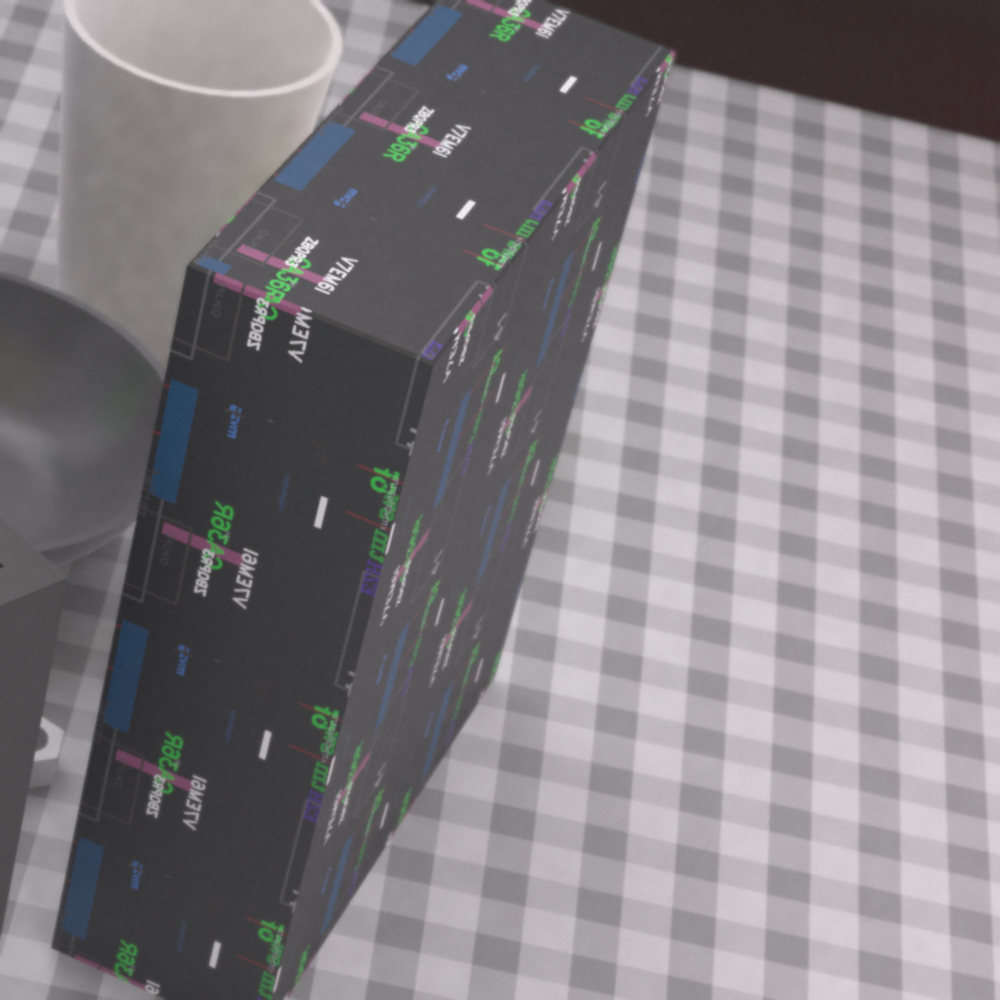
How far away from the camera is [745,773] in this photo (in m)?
1.006

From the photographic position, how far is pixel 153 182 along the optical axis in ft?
3.454

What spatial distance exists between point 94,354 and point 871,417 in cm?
27.8

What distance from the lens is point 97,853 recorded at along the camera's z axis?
0.864 metres

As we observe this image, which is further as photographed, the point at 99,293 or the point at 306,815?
the point at 99,293

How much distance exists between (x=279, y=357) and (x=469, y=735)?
0.252 m

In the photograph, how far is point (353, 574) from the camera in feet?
2.588

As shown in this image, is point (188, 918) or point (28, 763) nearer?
point (28, 763)

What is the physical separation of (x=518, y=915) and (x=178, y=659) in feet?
0.528

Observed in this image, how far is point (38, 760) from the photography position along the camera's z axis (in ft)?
3.047

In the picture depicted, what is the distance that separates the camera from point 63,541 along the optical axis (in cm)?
96.0

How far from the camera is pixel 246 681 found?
2.681 feet

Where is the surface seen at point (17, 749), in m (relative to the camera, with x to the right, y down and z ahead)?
(-0.108, 0.056, 0.765)

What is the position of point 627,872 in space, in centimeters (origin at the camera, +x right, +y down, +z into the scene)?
(3.6, 10.4, 96.1)

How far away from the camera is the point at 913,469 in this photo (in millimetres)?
1150

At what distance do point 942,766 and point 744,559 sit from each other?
10.2 centimetres

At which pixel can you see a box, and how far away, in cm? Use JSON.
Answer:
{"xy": [348, 489], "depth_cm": 77.7}

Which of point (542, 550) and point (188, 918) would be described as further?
point (542, 550)
